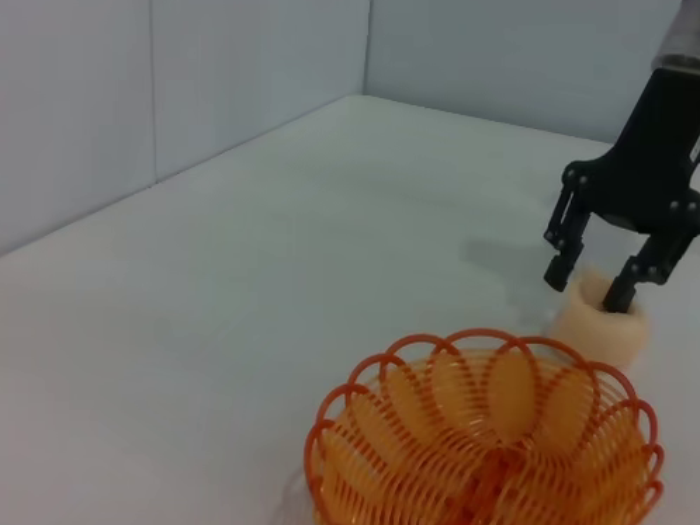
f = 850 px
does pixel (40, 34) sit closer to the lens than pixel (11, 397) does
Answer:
No
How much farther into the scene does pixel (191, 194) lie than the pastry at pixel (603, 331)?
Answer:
18.9 centimetres
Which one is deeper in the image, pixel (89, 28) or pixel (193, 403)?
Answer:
Pixel (89, 28)
